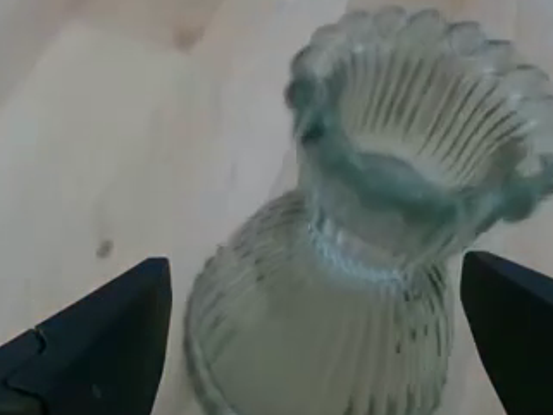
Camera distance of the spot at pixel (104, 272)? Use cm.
I'd say 15.3 centimeters.
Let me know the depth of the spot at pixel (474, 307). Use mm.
104 millimeters, roughly.
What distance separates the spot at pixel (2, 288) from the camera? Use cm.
That's 14.7 centimeters.
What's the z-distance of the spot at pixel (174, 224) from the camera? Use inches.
6.4 inches, roughly.
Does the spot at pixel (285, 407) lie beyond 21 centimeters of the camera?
No.
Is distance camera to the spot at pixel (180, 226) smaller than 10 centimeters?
No.
